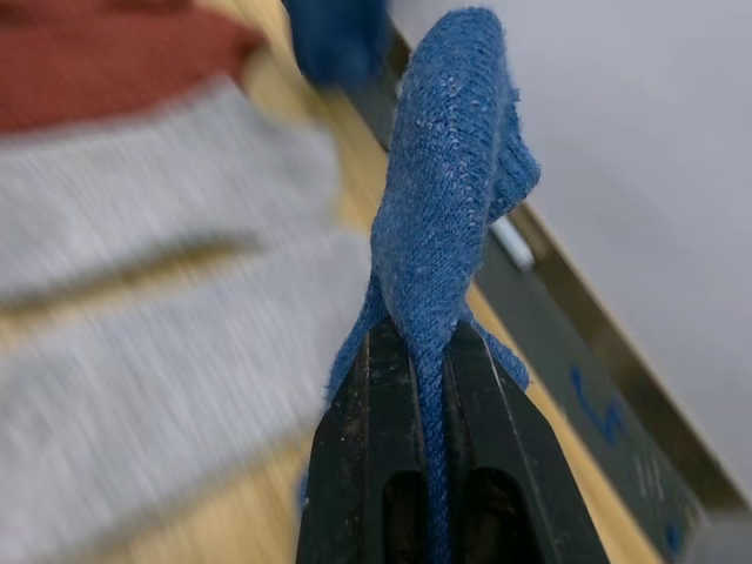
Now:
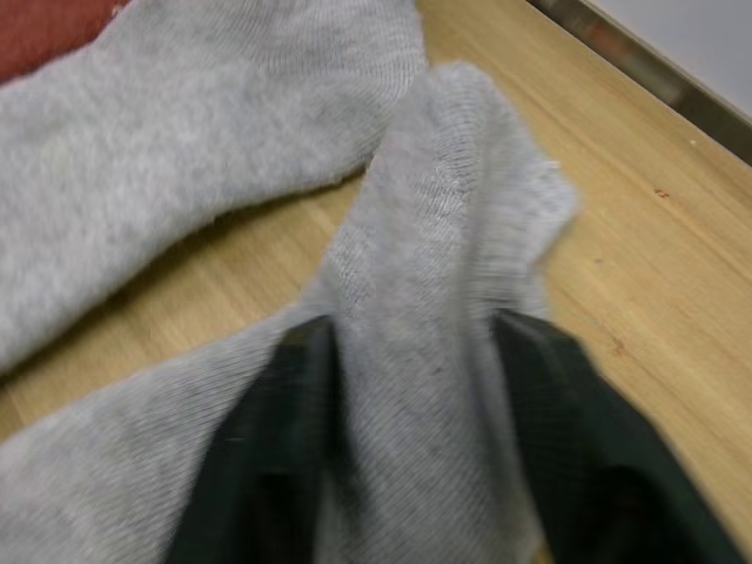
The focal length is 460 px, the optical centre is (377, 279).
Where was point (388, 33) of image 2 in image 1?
[315, 169]
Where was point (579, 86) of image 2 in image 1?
hidden
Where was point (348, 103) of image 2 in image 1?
[282, 200]
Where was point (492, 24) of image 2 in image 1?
[376, 179]
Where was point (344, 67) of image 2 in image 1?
[286, 180]
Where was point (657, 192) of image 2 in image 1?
hidden
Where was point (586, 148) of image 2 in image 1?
hidden
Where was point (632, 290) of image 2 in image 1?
hidden
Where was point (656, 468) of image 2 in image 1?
on the gripper
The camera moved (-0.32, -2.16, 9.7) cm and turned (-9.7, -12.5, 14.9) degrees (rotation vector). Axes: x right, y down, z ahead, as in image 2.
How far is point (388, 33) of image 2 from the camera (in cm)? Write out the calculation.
Same point in image 1: (315, 169)
Lens distortion: small
With the camera's turn undone = (315, 169) rotated by (9.7, 12.5, -14.9) degrees = (377, 93)
Disparity in y = 93 - 33 = 60 px
Pixels from centre = 93 - 279 = -186 px
Depth = (focal length × move down - pixels from centre × move ahead) / disparity = (460 × (-2.16) - (-186) × 9.7) / 60 = (-993.6 - (-1804.2)) / 60 = 810.6 / 60 = 13.5 cm
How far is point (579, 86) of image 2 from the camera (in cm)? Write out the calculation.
Same point in image 1: hidden, so can't triangulate
Estimated depth ≈ 14.4 cm
